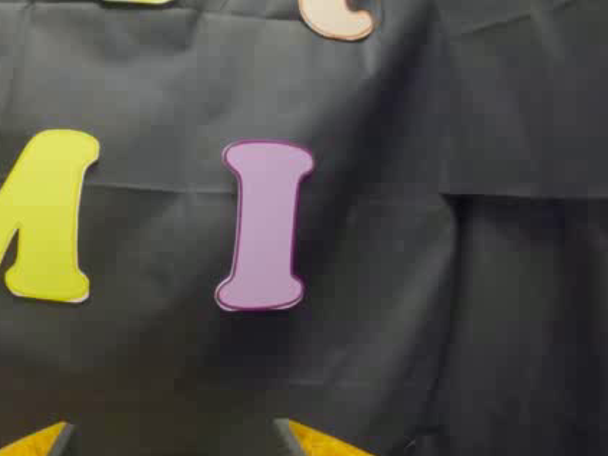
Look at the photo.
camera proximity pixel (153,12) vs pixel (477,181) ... pixel (153,12)
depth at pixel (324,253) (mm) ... 842
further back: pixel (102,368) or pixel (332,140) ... pixel (332,140)
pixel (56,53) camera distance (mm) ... 669
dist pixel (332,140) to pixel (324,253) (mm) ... 239
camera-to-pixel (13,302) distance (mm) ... 624
